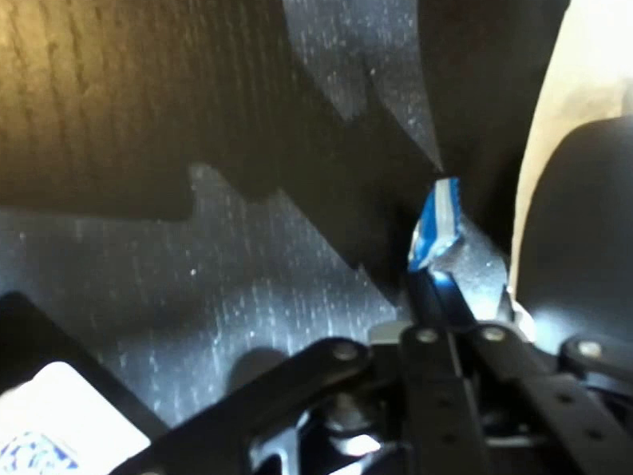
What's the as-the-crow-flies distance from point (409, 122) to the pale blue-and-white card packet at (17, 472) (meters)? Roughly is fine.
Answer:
The distance is about 0.14 meters.
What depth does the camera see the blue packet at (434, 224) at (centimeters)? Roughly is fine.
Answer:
Somewhere near 17 centimeters.
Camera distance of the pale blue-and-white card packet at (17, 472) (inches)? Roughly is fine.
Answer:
Roughly 5 inches from the viewpoint.
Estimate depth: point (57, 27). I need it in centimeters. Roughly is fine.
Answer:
12 centimeters.
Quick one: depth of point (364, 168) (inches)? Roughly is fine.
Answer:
Estimated at 7 inches.
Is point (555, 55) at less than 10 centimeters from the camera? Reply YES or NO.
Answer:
NO
